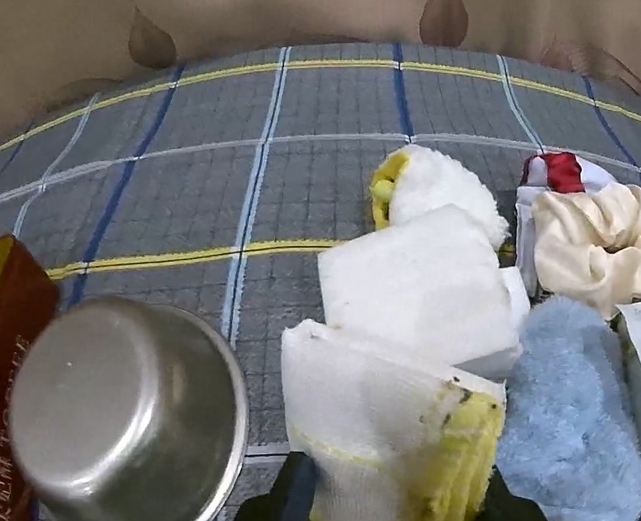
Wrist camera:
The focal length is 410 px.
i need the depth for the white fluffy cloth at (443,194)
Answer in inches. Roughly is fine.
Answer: 7 inches
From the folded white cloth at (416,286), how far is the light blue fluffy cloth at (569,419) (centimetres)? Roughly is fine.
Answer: 8 centimetres
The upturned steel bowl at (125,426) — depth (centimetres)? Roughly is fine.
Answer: 12 centimetres
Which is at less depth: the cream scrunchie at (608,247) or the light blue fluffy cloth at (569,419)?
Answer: the light blue fluffy cloth
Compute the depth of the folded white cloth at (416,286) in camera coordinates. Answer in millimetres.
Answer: 153 millimetres
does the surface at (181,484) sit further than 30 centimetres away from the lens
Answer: no
